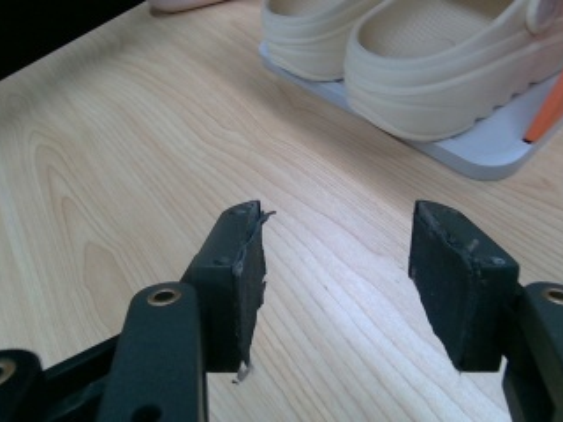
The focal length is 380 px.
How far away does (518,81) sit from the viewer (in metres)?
0.216

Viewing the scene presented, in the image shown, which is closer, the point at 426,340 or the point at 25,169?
the point at 426,340

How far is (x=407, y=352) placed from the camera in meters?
0.172

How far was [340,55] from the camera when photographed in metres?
0.267

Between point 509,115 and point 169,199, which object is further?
point 169,199

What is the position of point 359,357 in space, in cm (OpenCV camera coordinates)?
(3.7, 6.9, 17.6)

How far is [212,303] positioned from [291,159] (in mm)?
198

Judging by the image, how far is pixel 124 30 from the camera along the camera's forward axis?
0.460 m

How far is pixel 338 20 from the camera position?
0.825 ft

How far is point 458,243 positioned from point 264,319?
0.461 feet

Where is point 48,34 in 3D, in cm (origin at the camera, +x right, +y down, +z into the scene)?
(-28.9, -22.0, 49.2)

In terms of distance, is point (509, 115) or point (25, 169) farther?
point (25, 169)

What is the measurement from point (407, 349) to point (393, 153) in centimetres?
12.4

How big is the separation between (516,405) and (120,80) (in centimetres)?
41.9

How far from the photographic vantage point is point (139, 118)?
1.118 ft

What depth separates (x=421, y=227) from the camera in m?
0.093

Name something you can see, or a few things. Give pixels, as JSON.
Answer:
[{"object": "clogs", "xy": [428, 53]}]

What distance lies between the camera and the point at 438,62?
19.0cm
